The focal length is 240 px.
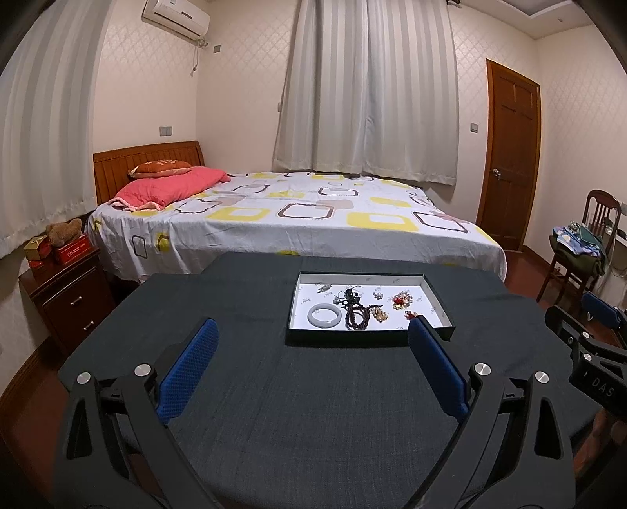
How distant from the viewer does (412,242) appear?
2.520 feet

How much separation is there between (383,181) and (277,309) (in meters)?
1.706

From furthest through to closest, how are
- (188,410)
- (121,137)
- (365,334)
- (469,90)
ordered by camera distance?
(469,90) → (121,137) → (365,334) → (188,410)

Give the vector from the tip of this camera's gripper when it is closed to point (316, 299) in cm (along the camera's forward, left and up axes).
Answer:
(42.1, -0.6, -7.2)

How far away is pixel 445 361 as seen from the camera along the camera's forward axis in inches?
2.89

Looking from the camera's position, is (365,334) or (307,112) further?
(307,112)

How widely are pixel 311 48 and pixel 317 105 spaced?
606 millimetres

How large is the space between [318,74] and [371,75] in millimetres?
464

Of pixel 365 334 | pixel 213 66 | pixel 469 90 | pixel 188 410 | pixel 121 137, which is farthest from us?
pixel 213 66

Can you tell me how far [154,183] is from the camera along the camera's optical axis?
1.163 m

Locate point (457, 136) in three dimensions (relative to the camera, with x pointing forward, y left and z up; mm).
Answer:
(1737, -1316, 1070)

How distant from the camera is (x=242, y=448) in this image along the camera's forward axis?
23.0 centimetres

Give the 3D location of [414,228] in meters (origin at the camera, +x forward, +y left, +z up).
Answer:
(0.806, -0.360, 0.086)

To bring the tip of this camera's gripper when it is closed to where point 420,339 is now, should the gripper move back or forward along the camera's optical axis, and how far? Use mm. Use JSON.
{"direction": "back", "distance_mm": 36}

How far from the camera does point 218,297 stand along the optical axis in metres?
0.539

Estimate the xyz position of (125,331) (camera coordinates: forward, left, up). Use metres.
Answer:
(0.392, 0.413, -0.174)

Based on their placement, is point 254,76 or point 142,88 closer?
point 142,88

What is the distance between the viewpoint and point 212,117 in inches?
78.75

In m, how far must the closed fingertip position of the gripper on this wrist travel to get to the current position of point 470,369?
0.086

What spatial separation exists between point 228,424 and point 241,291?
342 millimetres

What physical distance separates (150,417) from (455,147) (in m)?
2.423

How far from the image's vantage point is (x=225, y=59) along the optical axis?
172.5 centimetres

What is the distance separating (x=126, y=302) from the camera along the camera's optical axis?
1.581 ft

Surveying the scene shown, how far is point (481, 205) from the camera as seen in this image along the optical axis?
201.2cm

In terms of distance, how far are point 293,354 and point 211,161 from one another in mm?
2339

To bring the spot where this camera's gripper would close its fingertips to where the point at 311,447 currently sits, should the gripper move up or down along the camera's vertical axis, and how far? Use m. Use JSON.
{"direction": "down", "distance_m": 0.221}

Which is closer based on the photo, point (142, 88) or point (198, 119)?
point (142, 88)
